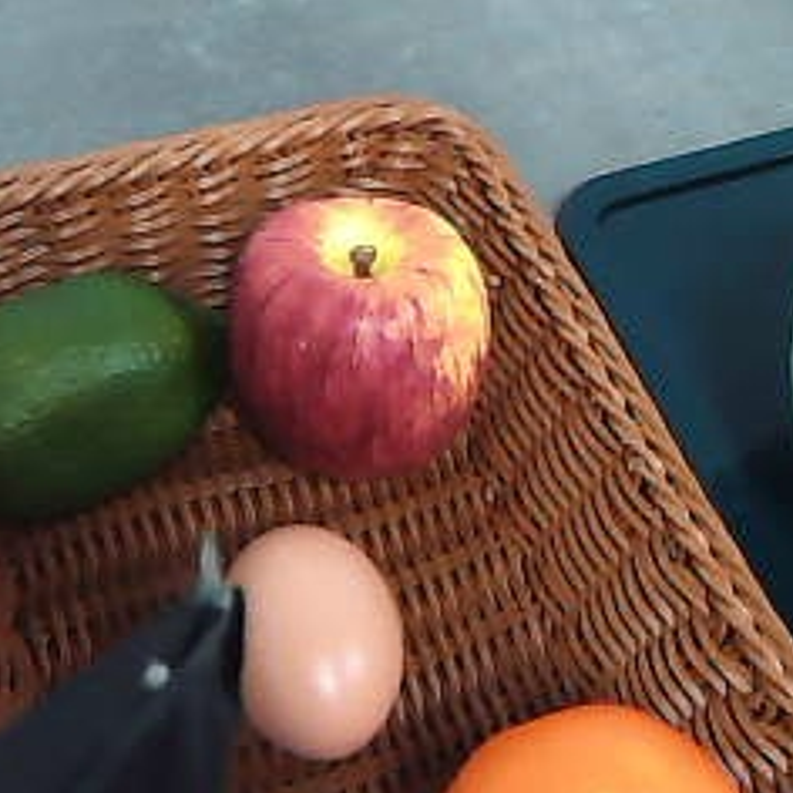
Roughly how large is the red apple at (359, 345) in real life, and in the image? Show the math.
Real size ≈ 7.7 cm
Endpoints: (359, 196), (359, 478)
Apparent size = 478 - 196 = 282 px
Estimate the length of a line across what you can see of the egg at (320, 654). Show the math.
Real size ≈ 5.7 cm
Endpoints: (307, 527), (332, 757)
Apparent size = √((332 - 307)² + (757 - 527)²) = 231 px
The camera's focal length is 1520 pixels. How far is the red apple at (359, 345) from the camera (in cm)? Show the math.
Depth = focal length × real size / apparent size = 1520 × 7.7 / 282 = 41.5 cm
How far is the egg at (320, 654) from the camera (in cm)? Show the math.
Depth = focal length × real size / apparent size = 1520 × 5.7 / 231 = 37.5 cm
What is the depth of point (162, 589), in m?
0.407
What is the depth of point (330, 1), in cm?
57.4
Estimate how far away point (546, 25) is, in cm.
58.7
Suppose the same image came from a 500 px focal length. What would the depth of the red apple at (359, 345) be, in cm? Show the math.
Depth = focal length × real size / apparent size = 500 × 7.7 / 282 = 13.7 cm
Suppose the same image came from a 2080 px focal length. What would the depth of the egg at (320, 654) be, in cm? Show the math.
Depth = focal length × real size / apparent size = 2080 × 5.7 / 231 = 51.3 cm
